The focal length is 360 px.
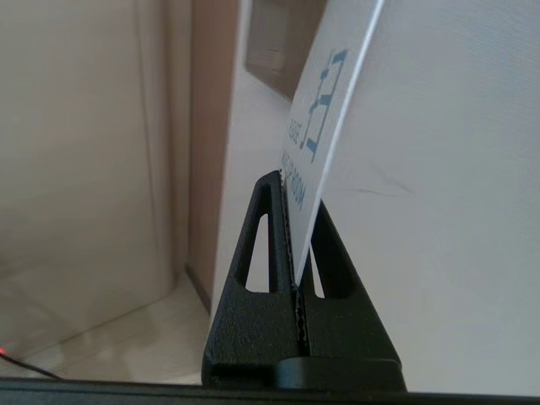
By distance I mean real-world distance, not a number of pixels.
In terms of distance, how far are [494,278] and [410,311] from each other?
6.9cm

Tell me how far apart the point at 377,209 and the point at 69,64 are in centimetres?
48.9

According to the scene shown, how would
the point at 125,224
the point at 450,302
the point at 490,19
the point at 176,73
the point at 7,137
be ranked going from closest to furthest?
the point at 490,19, the point at 450,302, the point at 7,137, the point at 176,73, the point at 125,224

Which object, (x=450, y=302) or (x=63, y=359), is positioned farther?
(x=63, y=359)

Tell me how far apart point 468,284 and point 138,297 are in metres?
0.88

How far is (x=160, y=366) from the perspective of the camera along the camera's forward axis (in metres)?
0.85

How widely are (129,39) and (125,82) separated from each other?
69mm

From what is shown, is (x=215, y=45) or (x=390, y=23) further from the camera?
(x=215, y=45)

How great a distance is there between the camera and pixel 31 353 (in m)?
0.82

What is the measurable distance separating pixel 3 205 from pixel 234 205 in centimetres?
42.1

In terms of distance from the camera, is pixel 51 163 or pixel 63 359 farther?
pixel 63 359

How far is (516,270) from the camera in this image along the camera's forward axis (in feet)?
0.59

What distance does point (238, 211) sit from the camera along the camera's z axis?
406mm

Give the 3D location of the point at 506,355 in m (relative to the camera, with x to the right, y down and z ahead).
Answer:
(0.128, 0.083, 0.203)

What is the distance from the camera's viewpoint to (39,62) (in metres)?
0.47

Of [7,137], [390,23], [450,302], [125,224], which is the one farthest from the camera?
[125,224]

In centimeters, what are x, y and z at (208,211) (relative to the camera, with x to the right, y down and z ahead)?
(-13.9, 2.1, 80.1)

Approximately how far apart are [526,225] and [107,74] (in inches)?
22.29

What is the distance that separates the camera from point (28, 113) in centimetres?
50.4

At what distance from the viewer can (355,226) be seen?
25.8cm

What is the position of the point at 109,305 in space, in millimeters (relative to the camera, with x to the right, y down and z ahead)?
(-403, 259, 879)

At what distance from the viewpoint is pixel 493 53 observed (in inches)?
5.97

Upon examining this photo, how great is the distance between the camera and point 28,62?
46.7 centimetres
